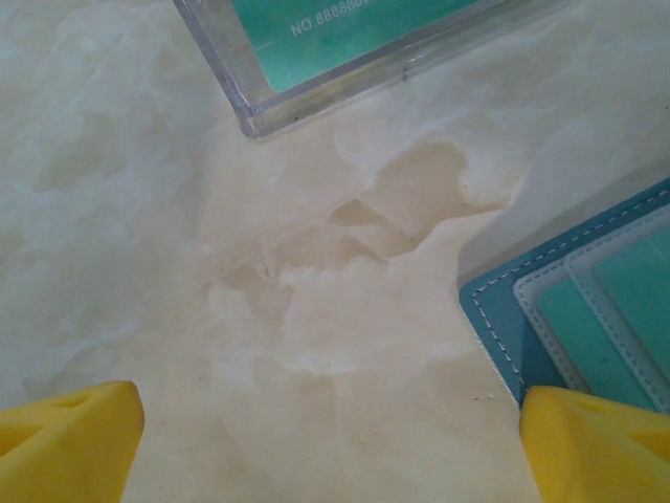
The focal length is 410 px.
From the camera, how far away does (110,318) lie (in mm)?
123

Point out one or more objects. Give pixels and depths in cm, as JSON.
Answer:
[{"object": "tucked card", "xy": [618, 304], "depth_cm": 9.1}, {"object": "loose teal card", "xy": [345, 31], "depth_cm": 11.2}, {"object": "card holder", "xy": [503, 314], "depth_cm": 9.7}]

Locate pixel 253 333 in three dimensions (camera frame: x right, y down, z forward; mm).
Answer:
(-20, 22, 114)

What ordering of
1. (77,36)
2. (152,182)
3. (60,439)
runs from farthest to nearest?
(77,36) → (152,182) → (60,439)

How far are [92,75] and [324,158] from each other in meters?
0.10

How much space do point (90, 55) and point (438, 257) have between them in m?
0.14

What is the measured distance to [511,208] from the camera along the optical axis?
0.11m

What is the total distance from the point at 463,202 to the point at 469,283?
0.02 meters

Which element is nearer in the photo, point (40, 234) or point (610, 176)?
point (610, 176)

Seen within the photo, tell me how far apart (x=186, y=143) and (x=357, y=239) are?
65 mm

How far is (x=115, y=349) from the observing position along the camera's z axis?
120mm

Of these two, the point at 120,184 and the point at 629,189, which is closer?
the point at 629,189

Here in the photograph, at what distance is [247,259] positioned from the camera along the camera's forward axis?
119 millimetres

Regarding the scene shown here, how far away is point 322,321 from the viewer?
111 millimetres

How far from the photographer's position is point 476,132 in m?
0.12

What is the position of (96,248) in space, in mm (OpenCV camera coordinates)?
(-73, -2, 130)

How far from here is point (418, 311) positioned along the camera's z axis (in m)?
0.11

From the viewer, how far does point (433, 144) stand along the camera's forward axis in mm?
116
